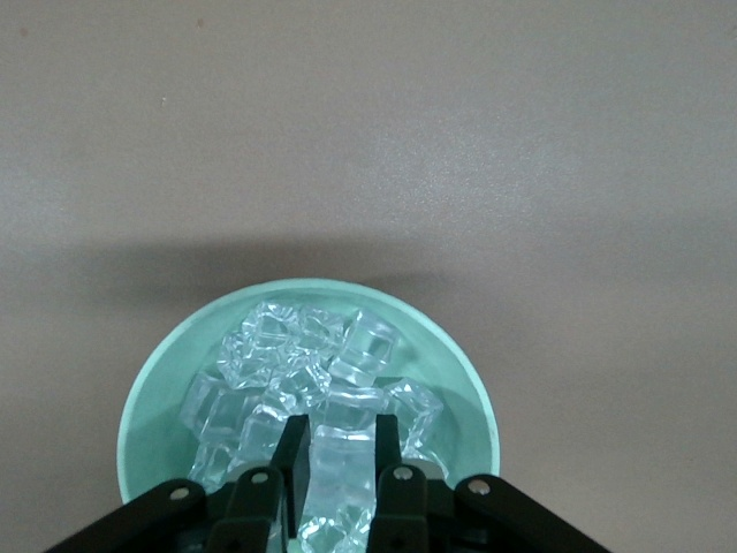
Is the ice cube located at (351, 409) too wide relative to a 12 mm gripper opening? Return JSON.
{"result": true}
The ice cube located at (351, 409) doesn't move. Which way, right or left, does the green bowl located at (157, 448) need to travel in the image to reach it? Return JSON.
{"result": "right"}
